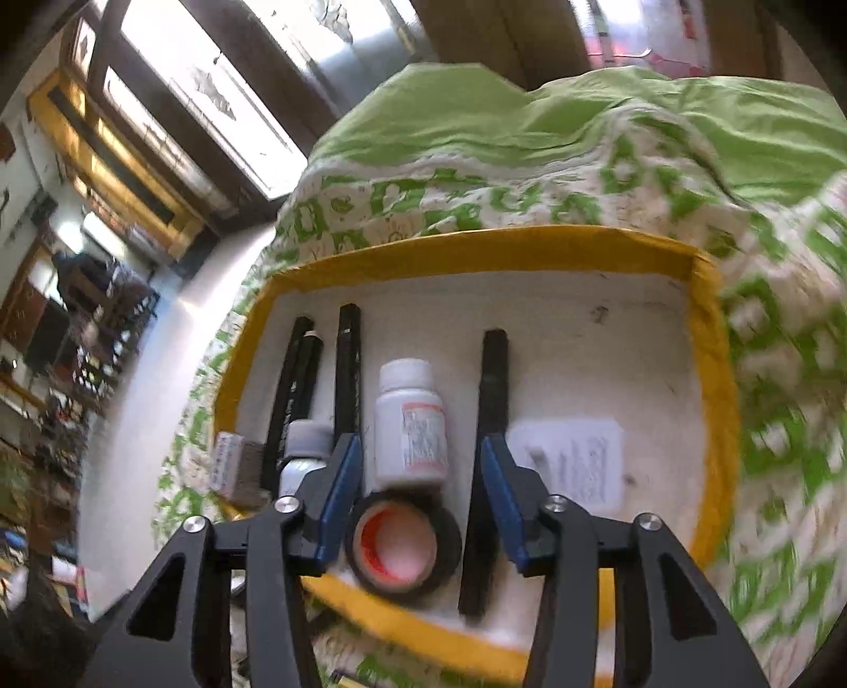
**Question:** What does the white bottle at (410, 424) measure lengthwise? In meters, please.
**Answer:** 0.062 m

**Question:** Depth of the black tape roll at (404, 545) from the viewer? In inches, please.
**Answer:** 5.8 in

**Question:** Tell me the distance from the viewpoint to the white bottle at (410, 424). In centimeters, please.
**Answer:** 14.6 cm

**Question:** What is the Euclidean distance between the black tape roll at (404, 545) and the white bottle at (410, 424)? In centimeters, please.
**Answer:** 6.7 cm

